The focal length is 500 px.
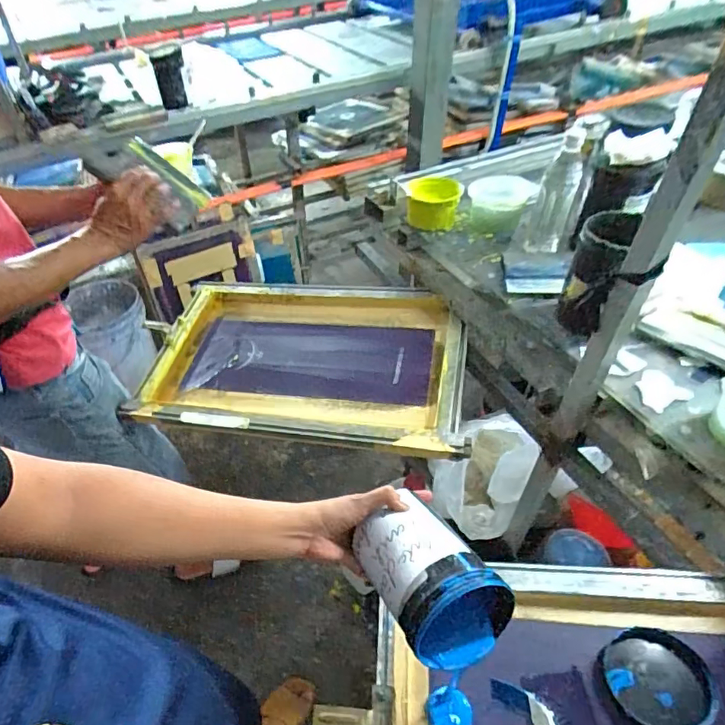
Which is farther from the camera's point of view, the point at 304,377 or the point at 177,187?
the point at 304,377

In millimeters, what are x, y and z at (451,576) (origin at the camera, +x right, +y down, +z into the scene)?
(80, 198, 447)

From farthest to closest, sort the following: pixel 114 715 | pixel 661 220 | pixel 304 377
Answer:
1. pixel 304 377
2. pixel 661 220
3. pixel 114 715

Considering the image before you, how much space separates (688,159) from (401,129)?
2.402 meters

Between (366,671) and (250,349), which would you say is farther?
(366,671)

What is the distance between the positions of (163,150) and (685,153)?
0.851 m

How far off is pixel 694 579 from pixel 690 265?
0.543m

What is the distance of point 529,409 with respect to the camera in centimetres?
89.5

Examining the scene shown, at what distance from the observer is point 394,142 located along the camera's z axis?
2.711 m

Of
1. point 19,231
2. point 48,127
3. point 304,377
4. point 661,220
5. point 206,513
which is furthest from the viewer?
point 48,127

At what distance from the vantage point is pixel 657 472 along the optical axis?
715mm

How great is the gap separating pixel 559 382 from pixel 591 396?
76 millimetres

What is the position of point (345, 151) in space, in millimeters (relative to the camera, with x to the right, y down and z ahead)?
(-109, -1029, 2612)

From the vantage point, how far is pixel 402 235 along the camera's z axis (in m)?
1.176

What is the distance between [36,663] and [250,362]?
846 millimetres

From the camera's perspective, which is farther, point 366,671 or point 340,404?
point 366,671

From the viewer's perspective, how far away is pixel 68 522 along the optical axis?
1.215 ft

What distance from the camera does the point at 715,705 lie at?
0.574m

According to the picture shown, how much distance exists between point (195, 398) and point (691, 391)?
2.748ft

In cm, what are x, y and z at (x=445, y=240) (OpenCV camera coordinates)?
(16.5, -24.8, 110.1)

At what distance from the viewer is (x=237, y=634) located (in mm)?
1280

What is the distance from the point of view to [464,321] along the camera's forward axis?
1021 mm

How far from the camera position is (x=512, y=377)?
93.5cm
